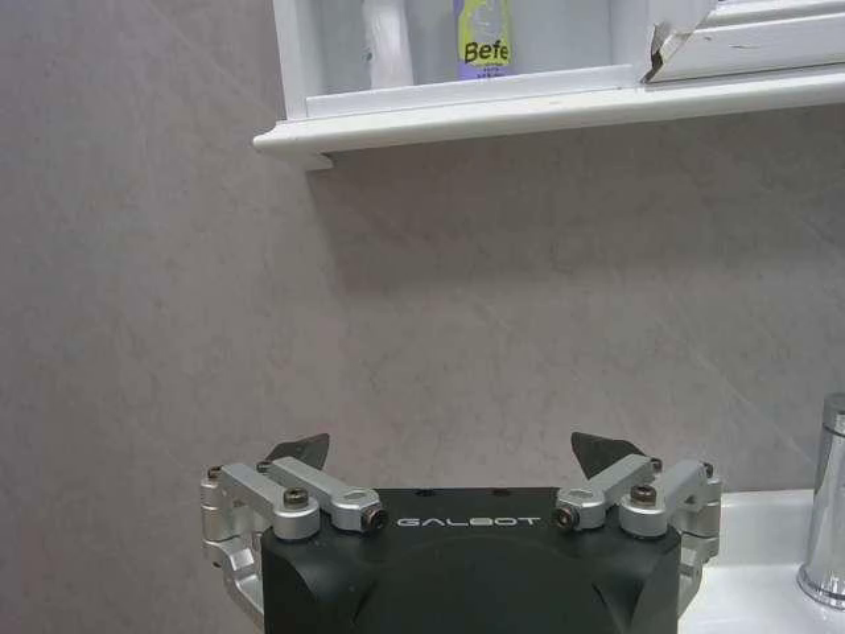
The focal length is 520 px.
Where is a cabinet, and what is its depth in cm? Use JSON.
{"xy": [555, 112], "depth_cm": 38.1}
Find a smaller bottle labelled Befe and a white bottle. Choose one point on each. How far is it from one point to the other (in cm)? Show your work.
Smaller bottle labelled Befe: pixel (486, 38), depth ≈ 41.9 cm
White bottle: pixel (384, 38), depth ≈ 43.0 cm
Gap in the image plane ≈ 8.3 cm
Depth gap = 43.0 − 41.9 = 1.1 cm
Total distance = √(gap in the image plane² + depth gap²) = √(8.3² + 1.1²) = 8.4 cm
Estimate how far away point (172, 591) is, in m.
0.62
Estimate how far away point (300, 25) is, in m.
0.41
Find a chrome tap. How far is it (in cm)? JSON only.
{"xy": [827, 528], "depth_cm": 46.8}
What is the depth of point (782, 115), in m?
0.48
